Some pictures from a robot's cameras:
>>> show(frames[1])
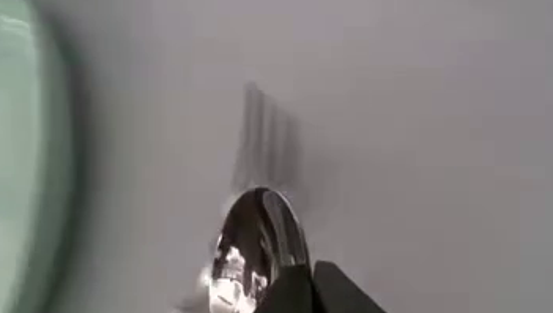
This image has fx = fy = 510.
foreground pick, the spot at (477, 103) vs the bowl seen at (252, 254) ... bowl seen at (252, 254)
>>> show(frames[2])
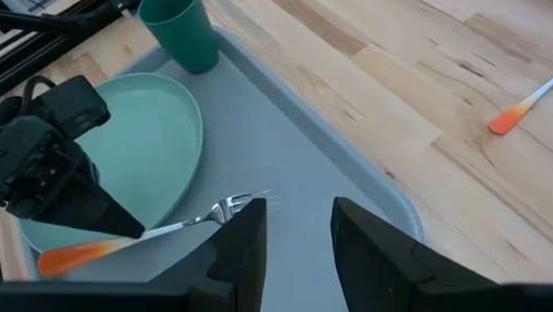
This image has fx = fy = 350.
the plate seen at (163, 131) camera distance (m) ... 0.448
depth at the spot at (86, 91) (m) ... 0.290
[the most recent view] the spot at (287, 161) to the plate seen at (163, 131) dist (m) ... 0.175
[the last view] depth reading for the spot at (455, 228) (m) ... 0.317
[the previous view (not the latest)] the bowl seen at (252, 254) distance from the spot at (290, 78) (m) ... 0.082
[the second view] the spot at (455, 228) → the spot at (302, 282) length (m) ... 0.147
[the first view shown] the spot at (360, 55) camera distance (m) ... 0.171
